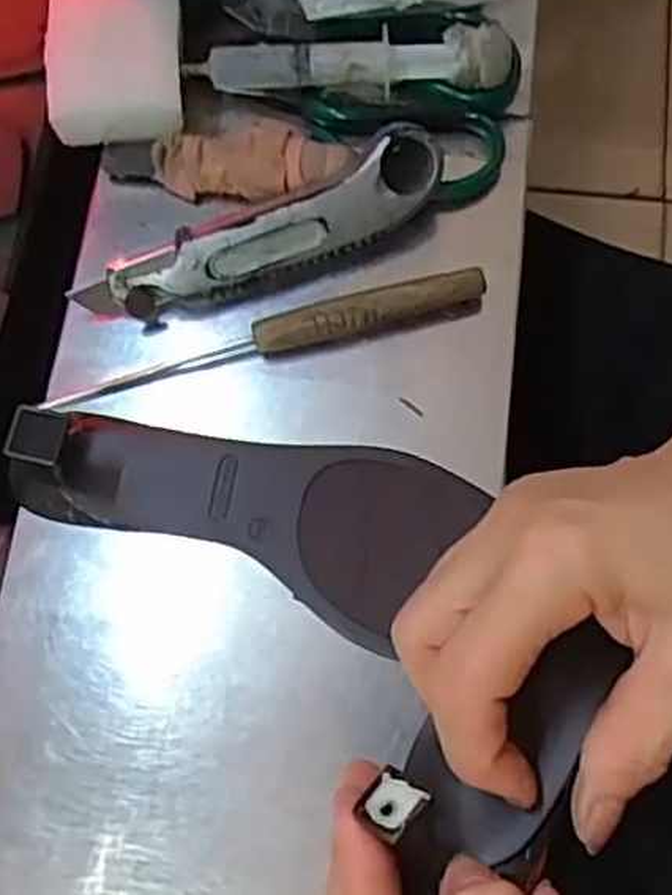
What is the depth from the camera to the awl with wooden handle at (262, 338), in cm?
39.2
